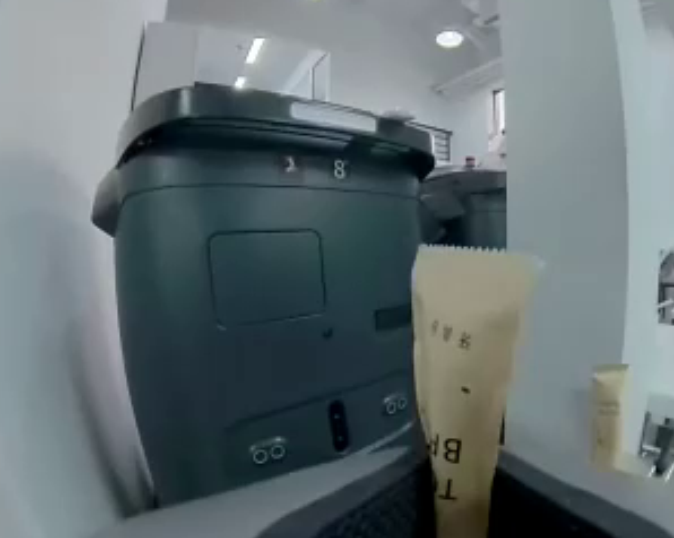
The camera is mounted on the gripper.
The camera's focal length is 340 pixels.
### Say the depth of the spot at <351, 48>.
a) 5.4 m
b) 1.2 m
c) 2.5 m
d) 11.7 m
a

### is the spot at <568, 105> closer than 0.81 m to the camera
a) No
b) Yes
b

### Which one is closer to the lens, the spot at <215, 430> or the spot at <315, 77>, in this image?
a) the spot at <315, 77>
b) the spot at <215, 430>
b

